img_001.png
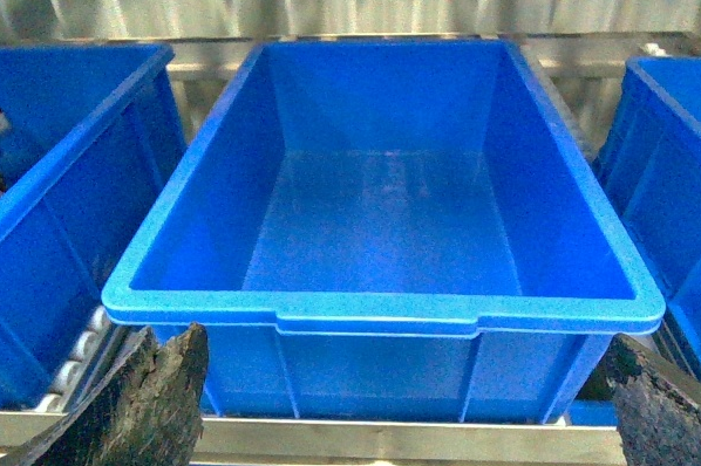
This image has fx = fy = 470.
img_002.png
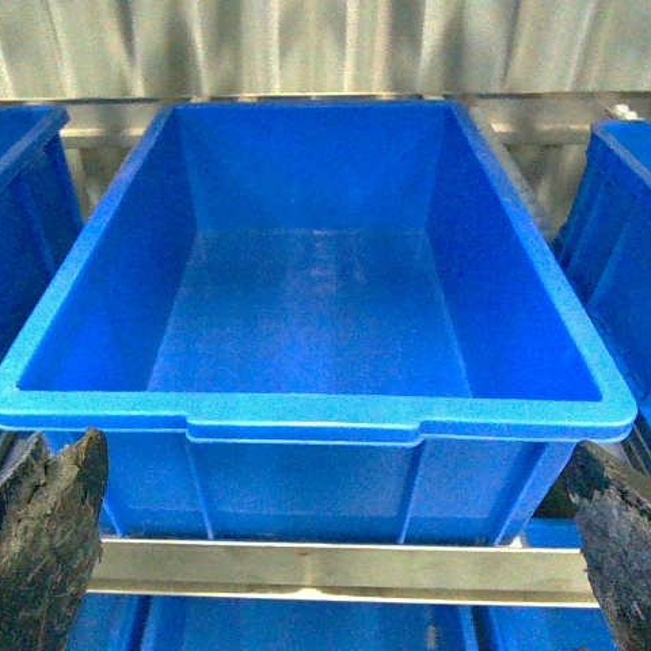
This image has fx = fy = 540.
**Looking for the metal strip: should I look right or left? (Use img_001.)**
right

